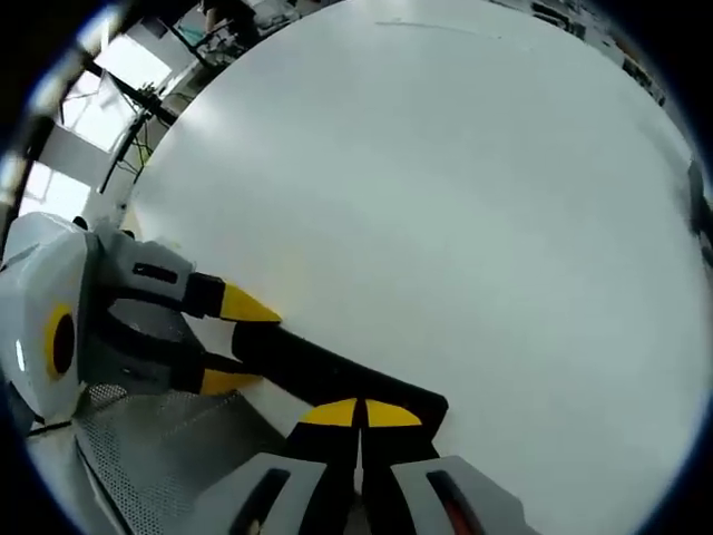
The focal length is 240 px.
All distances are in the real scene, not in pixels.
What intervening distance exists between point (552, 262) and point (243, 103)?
1.428 feet

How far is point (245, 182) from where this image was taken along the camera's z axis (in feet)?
0.663

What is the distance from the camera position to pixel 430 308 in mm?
135

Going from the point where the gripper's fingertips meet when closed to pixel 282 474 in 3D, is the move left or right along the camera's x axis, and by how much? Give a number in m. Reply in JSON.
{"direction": "left", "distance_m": 0.034}

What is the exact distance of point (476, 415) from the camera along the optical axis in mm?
115

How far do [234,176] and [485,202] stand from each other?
0.241m

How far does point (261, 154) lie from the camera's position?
0.670 ft

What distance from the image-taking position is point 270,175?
0.632 feet

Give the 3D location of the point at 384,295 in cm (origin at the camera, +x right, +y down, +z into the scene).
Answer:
(1.6, 0.6, 14.4)

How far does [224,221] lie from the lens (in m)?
0.201

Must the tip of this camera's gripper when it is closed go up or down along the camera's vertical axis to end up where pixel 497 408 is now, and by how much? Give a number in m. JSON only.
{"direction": "down", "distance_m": 0.019}

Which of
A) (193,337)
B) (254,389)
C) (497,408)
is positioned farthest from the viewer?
(193,337)

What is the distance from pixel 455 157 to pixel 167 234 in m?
0.349

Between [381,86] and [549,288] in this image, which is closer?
[549,288]

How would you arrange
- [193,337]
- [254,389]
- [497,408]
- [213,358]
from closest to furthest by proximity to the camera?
[497,408], [213,358], [254,389], [193,337]

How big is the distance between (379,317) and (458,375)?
6.1cm

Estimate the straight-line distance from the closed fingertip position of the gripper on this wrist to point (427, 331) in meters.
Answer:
0.042

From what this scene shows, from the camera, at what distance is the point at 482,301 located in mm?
126

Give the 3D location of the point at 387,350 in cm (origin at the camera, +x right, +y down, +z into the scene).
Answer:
(1.8, 3.9, 13.8)

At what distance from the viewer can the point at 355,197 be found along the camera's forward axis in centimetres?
16.2

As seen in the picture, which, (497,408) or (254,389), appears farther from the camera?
(254,389)

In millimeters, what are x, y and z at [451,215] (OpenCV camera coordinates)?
(61, -46, 140)

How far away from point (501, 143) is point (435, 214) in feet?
0.305

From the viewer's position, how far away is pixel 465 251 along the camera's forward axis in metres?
0.134

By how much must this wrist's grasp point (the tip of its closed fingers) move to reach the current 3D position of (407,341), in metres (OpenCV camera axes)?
(0.018, -0.022, 0.008)

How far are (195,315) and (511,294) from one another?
7.45 inches

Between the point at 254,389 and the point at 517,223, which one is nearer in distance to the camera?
the point at 517,223
